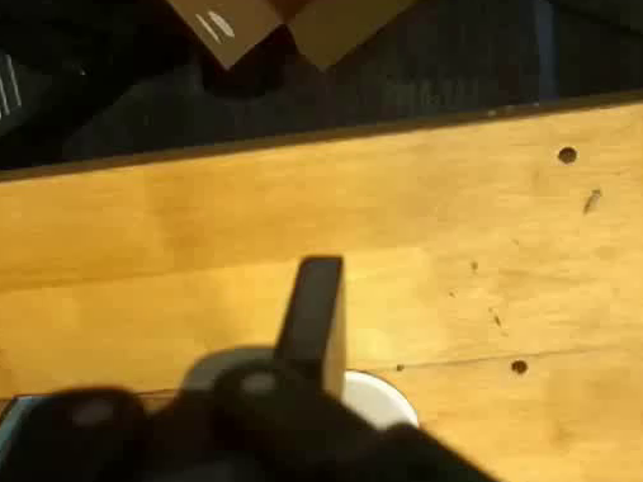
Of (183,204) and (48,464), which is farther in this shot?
(183,204)

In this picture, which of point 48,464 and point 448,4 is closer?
point 48,464

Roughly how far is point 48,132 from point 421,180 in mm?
581

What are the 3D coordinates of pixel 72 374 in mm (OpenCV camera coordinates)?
(-151, 81, 604)

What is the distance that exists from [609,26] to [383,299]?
97.6 cm

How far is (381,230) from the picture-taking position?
1.718 ft

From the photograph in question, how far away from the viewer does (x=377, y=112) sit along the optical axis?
1479 millimetres

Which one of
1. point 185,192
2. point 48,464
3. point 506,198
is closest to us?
point 48,464

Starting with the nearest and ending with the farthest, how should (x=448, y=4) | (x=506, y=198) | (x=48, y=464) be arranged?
(x=48, y=464) → (x=506, y=198) → (x=448, y=4)

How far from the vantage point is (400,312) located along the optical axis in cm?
54.5

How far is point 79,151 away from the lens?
1.606 meters

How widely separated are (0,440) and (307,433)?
1.684 ft

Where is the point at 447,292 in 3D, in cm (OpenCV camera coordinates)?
(7.3, 2.9, 53.4)

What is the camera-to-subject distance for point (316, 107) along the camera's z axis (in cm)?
149.3

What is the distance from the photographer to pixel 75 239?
56.0 centimetres

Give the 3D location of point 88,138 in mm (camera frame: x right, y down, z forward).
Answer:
(-383, -172, 1585)

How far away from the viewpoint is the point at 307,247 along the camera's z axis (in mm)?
536

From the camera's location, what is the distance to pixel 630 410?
1.789 ft

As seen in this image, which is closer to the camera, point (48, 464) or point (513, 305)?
point (48, 464)

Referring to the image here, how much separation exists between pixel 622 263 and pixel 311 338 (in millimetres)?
412

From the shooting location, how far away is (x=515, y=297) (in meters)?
0.527

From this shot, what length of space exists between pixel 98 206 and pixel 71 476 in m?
0.459

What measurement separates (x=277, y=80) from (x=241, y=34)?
21.6 centimetres
